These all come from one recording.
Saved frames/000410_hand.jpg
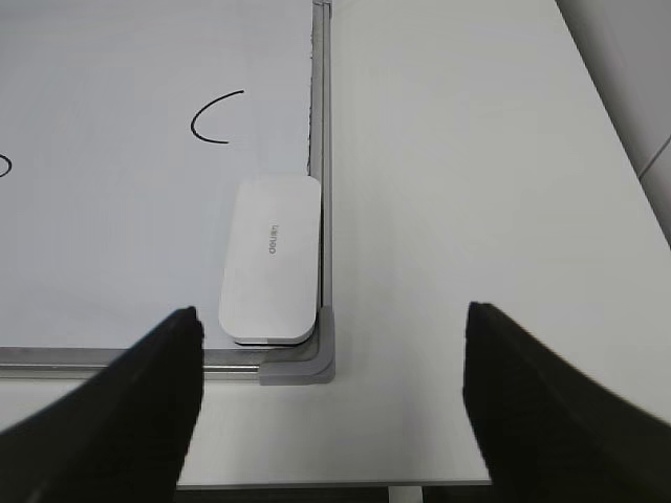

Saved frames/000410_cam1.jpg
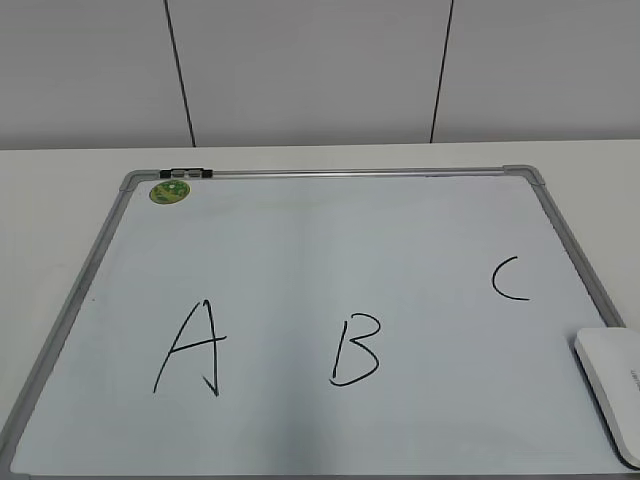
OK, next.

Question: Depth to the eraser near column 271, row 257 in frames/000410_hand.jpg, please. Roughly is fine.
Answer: approximately 347 millimetres

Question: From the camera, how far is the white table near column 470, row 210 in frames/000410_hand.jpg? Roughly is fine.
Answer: approximately 419 millimetres

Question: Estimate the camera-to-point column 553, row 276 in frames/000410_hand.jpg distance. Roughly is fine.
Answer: approximately 385 millimetres

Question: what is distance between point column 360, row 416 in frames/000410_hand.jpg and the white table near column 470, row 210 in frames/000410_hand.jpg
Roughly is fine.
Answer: approximately 189 millimetres

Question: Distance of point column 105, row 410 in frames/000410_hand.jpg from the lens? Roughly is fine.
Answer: approximately 79 millimetres

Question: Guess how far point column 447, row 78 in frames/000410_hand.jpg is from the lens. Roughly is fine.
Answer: approximately 514 millimetres

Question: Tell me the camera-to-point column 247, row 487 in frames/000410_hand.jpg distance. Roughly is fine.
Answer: approximately 301 millimetres

